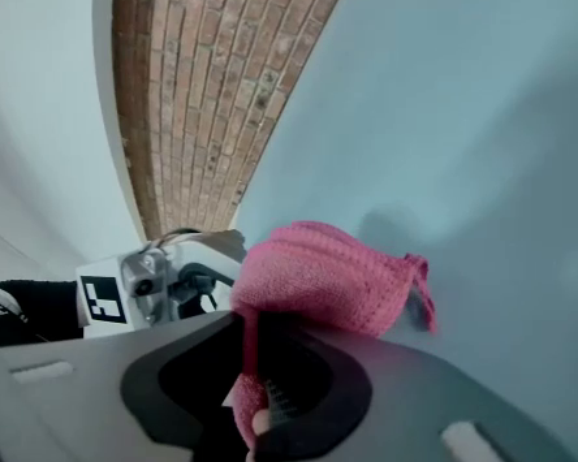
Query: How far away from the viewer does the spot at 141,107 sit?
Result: Approximately 0.574 m.
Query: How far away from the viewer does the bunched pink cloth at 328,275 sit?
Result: Approximately 0.098 m.
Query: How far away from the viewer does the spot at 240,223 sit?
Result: Approximately 0.875 m.
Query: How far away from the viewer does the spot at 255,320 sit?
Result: Approximately 0.100 m.
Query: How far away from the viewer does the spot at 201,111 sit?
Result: Approximately 0.625 m.
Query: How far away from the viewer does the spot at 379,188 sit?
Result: Approximately 0.162 m.
